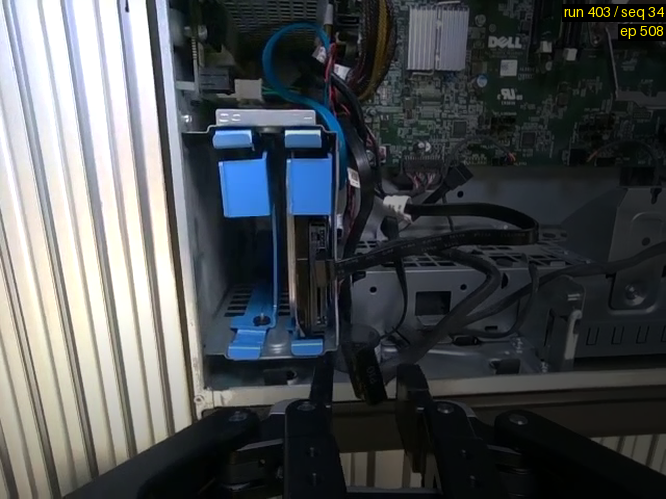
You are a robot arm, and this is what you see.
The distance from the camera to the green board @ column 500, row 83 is 31.3 centimeters.
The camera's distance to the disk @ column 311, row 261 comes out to 20.5 centimeters.
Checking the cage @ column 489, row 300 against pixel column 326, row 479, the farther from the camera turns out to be the cage @ column 489, row 300.
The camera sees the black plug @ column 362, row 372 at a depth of 16.3 centimeters.
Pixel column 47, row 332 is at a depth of 35.6 centimeters.
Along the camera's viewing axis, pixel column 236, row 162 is 18.4 centimeters out.
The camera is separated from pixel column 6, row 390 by 36.7 centimeters.
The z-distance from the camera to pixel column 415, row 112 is 31.5 centimeters.
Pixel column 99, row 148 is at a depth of 32.2 centimeters.
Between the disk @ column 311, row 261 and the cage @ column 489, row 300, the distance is 13.1 centimeters.
